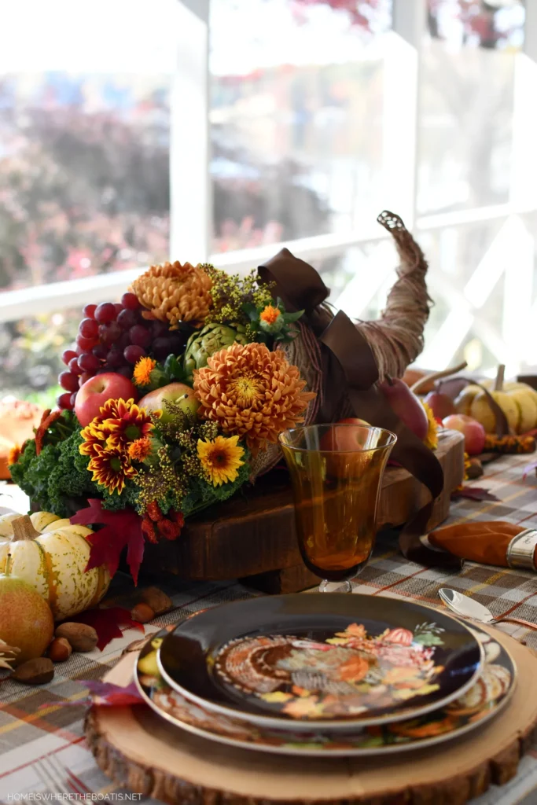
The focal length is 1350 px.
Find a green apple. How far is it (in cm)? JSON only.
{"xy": [171, 397], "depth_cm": 126.5}
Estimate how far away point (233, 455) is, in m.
1.23
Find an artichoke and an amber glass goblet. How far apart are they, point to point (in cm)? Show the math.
Artichoke: pixel (211, 343), depth ≈ 130.2 cm
Amber glass goblet: pixel (336, 495), depth ≈ 112.3 cm
Difference across the image ≈ 17.4 cm
Depth difference = 130.2 - 112.3 = 17.9 cm
Total distance = √(difference across the image² + depth difference²) = √(17.4² + 17.9²) = 25.0 cm
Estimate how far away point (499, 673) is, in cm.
98.6
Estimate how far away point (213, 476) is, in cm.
122.1
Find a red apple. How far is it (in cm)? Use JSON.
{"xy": [406, 406], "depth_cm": 144.8}
